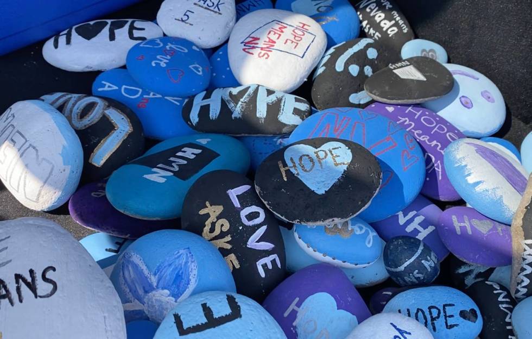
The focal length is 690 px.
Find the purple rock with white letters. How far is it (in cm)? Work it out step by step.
Pixel: (428, 142)
Edges: (405, 105), (456, 200)
Span in pixels = sqrt((456 - 405)**2 + (200 - 105)**2) = 108 px
Physical span ~ 7.2 cm
Depth = focal length * physical span / span in pixels = 690 * 7.2 / 108 = 46.0 cm
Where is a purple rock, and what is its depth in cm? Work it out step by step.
Pixel: (107, 215)
Edges: (70, 200), (178, 227)
Span in pixels = sqrt((178 - 70)**2 + (227 - 200)**2) = 111 px
Physical span ~ 6.8 cm
Depth = focal length * physical span / span in pixels = 690 * 6.8 / 111 = 42.3 cm
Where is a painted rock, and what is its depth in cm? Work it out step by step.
Pixel: (171, 174)
Edges: (111, 202), (240, 142)
Span in pixels = sqrt((240 - 111)**2 + (202 - 142)**2) = 142 px
Physical span ~ 8.7 cm
Depth = focal length * physical span / span in pixels = 690 * 8.7 / 142 = 42.3 cm
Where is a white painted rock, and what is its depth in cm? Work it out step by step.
Pixel: (97, 44)
Edges: (44, 57), (159, 29)
Span in pixels = sqrt((159 - 44)**2 + (57 - 29)**2) = 118 px
Physical span ~ 8.6 cm
Depth = focal length * physical span / span in pixels = 690 * 8.6 / 118 = 50.3 cm
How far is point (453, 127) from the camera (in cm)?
47.7
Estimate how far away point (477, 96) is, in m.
0.49
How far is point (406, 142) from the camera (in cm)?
44.6
